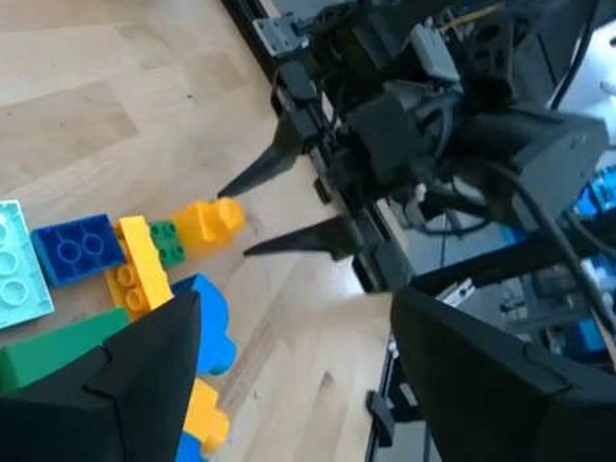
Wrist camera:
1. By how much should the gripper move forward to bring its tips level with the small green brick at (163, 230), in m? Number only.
0.177
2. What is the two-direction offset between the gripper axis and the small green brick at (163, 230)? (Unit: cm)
left 7.2, down 4.6
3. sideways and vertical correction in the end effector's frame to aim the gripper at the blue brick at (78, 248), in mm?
left 108, down 37
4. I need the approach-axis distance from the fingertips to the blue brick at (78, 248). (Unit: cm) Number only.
12.3
